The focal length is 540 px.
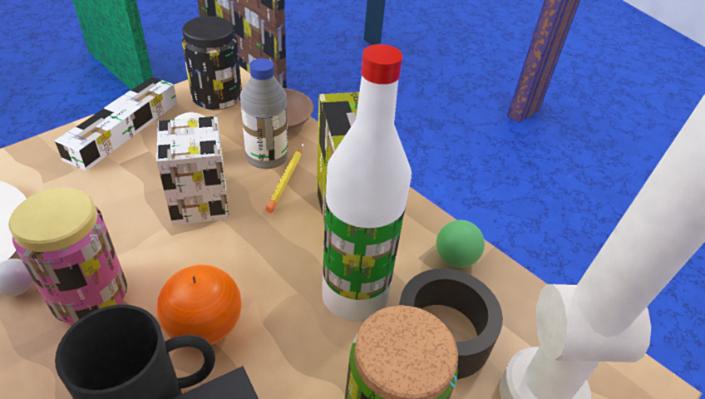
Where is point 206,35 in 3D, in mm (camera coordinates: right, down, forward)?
(-209, -235, 767)

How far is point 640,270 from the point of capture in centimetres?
35.0

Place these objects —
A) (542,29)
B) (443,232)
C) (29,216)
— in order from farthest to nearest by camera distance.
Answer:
1. (542,29)
2. (443,232)
3. (29,216)

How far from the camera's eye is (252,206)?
2.293ft

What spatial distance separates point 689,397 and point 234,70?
711 mm

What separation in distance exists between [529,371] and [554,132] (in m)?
1.750

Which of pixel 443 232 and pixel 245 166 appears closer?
pixel 443 232

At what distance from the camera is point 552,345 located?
0.431 metres

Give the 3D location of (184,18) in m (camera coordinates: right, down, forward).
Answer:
(-0.804, -0.863, 2.555)

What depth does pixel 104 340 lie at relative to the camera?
46.6 cm

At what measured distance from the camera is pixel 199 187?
2.075 ft

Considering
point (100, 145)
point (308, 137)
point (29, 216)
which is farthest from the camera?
point (308, 137)

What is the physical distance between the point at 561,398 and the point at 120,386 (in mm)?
373

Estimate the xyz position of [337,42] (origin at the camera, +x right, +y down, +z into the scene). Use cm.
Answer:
(-6.8, -72.7, 248.3)

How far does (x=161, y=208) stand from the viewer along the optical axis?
2.252 feet

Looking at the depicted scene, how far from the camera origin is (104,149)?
742mm

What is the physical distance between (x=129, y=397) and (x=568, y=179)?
1.758 metres

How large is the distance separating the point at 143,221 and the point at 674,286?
151.8 centimetres

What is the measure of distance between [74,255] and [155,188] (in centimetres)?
23.2

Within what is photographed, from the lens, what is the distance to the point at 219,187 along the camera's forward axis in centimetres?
64.0

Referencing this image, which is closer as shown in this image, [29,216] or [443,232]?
[29,216]

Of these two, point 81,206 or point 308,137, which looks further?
point 308,137

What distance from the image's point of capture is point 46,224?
48.4 centimetres
